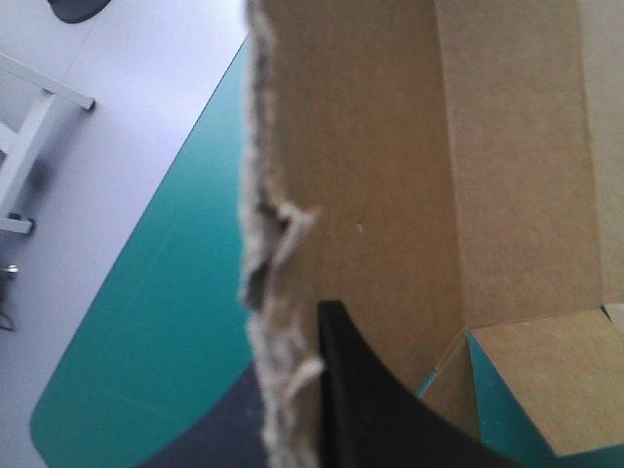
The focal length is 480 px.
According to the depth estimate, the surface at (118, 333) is 22.6 in from the camera.
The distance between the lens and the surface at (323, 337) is 3.9 in.
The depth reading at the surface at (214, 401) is 19.4 in.
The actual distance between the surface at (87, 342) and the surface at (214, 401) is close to 8.1 in.
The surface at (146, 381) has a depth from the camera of 21.2 in.
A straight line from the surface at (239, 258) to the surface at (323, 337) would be 16.7 in long.
